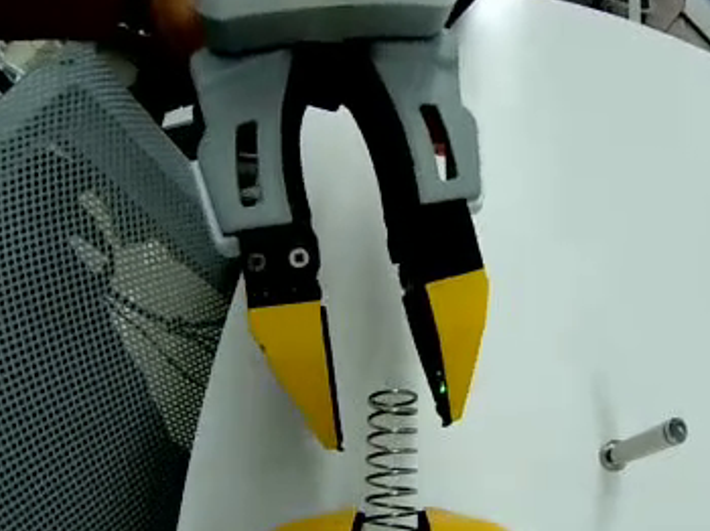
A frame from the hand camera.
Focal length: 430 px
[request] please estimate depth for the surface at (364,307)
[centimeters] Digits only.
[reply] 23.0
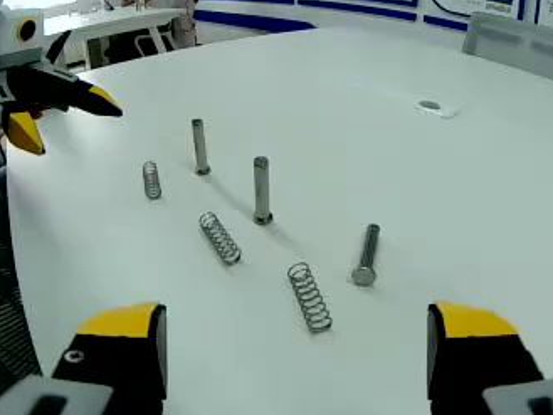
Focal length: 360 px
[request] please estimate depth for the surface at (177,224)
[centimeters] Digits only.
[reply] 29.8
